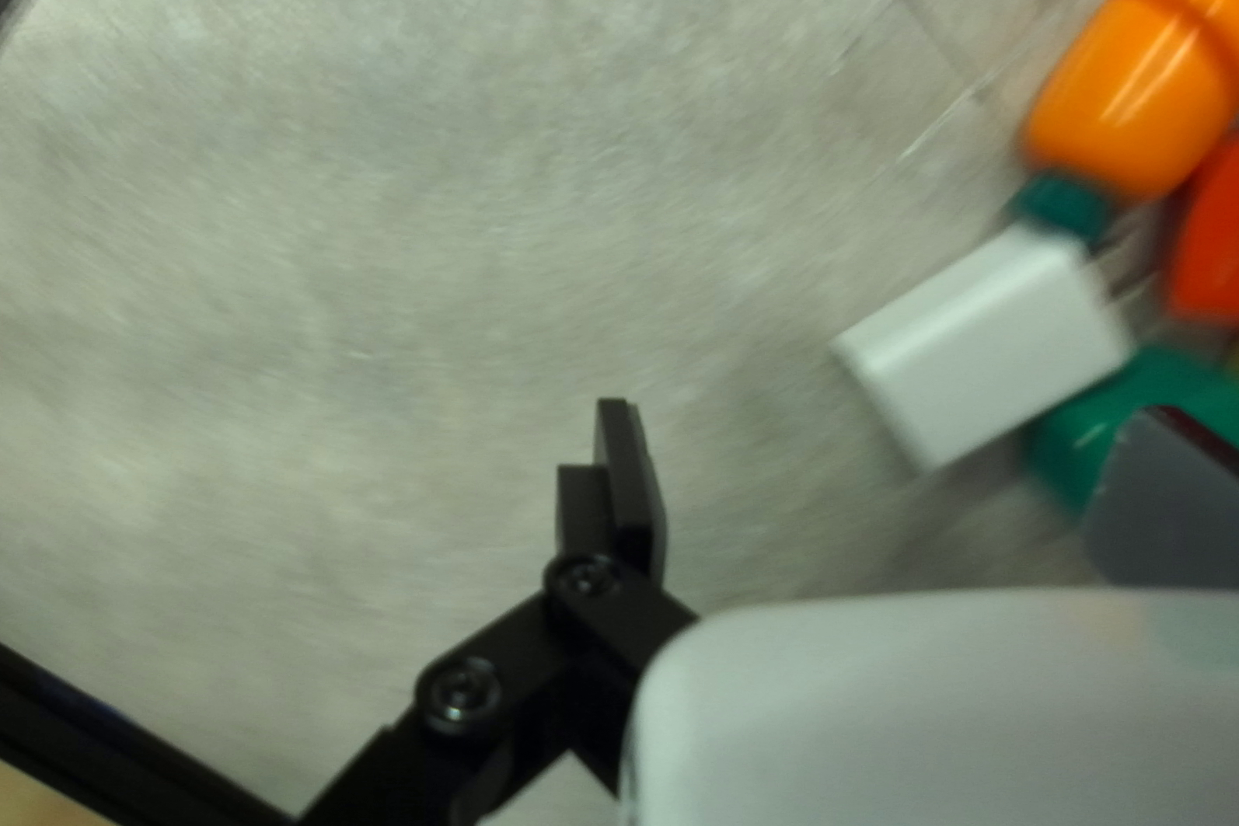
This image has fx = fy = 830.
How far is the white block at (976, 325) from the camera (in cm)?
19.8
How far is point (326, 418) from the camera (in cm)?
23.0
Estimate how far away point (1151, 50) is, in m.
0.166
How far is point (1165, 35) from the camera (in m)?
0.165
